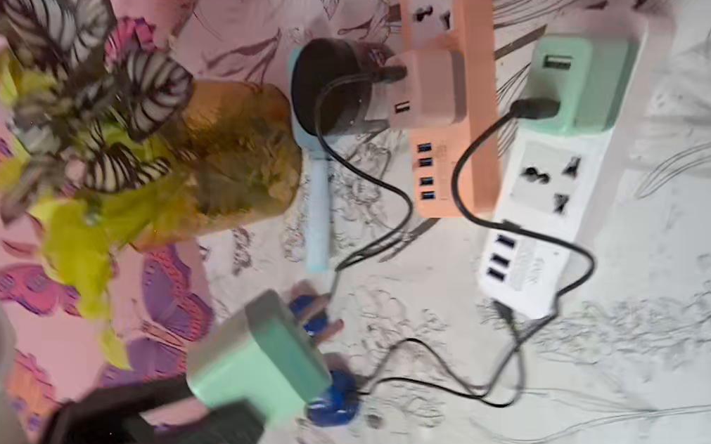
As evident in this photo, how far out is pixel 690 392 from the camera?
283 millimetres

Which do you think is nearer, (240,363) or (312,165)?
(240,363)

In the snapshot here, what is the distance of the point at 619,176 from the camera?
11.49 inches

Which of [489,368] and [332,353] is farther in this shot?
[332,353]

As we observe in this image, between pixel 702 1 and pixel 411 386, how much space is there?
1.024 feet

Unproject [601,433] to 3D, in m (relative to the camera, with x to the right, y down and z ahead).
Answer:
(0.150, 0.124, 0.318)

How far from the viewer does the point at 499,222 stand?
315mm

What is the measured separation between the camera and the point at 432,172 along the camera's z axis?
348mm

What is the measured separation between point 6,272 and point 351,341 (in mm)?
540

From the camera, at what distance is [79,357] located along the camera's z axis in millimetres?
669

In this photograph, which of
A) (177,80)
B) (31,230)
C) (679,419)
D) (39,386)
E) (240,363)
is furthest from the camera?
(31,230)

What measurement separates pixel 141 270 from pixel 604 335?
685 mm

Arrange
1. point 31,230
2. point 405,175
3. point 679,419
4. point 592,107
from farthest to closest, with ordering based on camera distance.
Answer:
point 31,230
point 405,175
point 679,419
point 592,107

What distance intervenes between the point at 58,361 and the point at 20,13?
0.533 metres

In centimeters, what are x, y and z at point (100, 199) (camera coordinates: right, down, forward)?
(-23.2, -1.9, 39.9)

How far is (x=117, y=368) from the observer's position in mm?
697

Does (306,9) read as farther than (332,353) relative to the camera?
No

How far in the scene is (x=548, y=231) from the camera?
0.964 ft

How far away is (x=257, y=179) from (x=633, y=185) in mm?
314

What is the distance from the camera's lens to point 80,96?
28.6 cm

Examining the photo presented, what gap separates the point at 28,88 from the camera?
0.301m

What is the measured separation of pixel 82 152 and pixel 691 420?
0.385 meters

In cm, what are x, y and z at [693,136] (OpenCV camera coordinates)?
(16.3, -3.8, 27.0)
